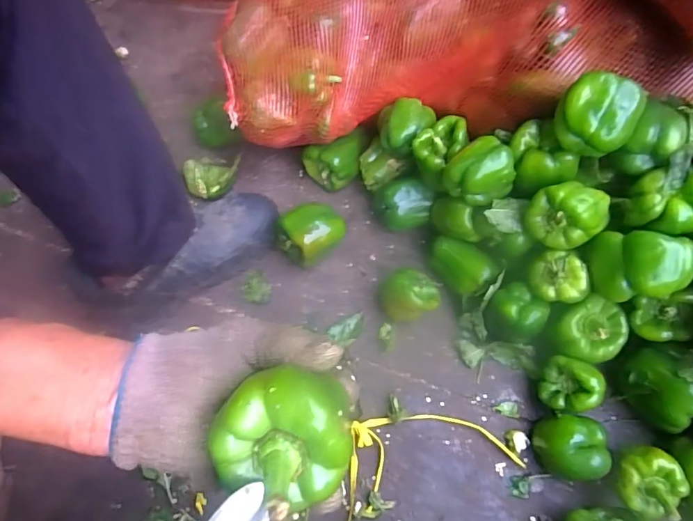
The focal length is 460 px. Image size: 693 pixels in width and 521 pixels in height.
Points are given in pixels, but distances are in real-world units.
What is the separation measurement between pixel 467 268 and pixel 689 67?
0.323m

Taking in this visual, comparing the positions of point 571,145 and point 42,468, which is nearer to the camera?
point 571,145

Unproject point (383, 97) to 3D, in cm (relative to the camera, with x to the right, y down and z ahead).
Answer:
(5.1, -22.1, 62.5)

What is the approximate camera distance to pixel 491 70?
1.799ft

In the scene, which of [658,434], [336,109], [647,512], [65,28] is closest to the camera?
[65,28]

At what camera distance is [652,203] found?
1.527 ft

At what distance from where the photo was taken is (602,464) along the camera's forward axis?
0.476 meters

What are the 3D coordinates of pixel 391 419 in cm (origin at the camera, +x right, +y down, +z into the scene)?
(5.4, 19.1, 55.2)

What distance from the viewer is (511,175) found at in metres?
0.519

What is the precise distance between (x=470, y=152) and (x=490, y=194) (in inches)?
2.19

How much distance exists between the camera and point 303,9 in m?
0.585

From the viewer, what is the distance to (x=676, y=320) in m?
0.501

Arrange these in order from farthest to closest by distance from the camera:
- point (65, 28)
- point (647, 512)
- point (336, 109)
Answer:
point (336, 109), point (647, 512), point (65, 28)

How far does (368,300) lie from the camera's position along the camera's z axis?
0.630m

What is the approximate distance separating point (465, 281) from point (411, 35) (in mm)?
319

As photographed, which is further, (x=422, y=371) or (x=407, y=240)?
(x=407, y=240)

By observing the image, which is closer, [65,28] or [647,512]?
[65,28]

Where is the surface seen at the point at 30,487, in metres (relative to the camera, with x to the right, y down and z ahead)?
(-0.374, 0.268, 0.543)

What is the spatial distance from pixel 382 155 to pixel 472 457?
417 mm

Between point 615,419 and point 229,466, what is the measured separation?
19.98 inches

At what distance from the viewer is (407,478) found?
53.3cm

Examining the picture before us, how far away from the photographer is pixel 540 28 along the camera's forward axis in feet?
1.627

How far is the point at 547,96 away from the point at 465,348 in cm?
31.3
